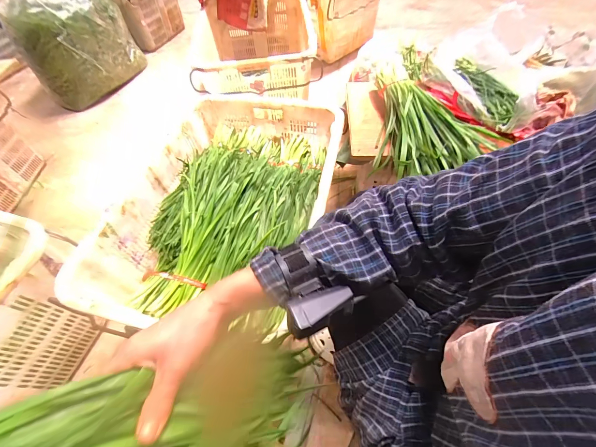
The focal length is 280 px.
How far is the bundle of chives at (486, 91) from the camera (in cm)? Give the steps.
Endpoints: (457, 59), (509, 122)
Physical size: about 22.6 cm
Size in the image = sqrt((509 - 457)^2 + (122 - 59)^2) = 82 px
Distance = focal length * physical size / size in the image = 280 * 22.6 / 82 = 77.2 cm
